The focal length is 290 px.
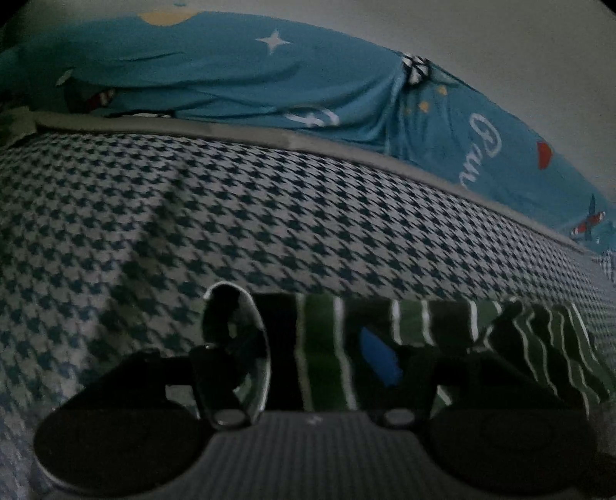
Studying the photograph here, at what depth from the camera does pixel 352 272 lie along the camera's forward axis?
245 millimetres

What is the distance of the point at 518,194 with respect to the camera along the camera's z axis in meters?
0.44

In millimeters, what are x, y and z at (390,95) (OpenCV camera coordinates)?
(105, -235, 339)

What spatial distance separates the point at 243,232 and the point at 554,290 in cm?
45.1

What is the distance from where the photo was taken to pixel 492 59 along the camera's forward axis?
349 mm

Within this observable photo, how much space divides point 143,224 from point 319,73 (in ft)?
0.95

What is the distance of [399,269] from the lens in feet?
0.86

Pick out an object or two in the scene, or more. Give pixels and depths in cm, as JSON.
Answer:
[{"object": "striped cloth", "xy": [423, 323], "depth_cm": 21.6}, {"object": "blue printed quilt", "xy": [231, 77], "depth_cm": 31.1}]

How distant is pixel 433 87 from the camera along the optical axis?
338mm

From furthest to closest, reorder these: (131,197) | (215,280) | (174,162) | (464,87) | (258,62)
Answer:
1. (464,87)
2. (258,62)
3. (174,162)
4. (131,197)
5. (215,280)

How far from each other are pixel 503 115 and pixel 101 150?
0.61m

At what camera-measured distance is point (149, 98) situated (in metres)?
0.31

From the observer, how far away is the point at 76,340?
0.14 meters

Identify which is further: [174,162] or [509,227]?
[509,227]

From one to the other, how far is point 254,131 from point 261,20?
169mm

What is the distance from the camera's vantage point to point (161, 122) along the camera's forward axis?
311mm

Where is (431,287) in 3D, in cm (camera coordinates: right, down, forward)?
(11.1, 2.1, 26.0)

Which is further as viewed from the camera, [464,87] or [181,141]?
[464,87]
